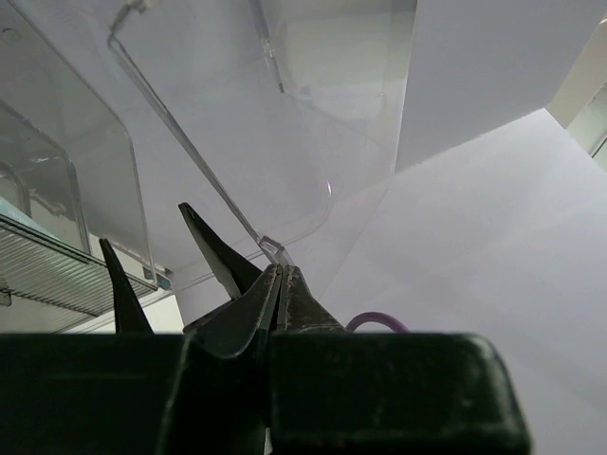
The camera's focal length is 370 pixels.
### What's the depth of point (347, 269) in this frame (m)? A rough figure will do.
0.79m.

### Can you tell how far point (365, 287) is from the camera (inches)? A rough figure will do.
30in.

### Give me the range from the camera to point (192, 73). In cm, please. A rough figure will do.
37cm.

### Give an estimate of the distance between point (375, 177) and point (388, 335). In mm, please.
804mm.

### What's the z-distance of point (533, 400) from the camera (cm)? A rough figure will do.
64cm.

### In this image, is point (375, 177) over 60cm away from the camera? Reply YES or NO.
YES.

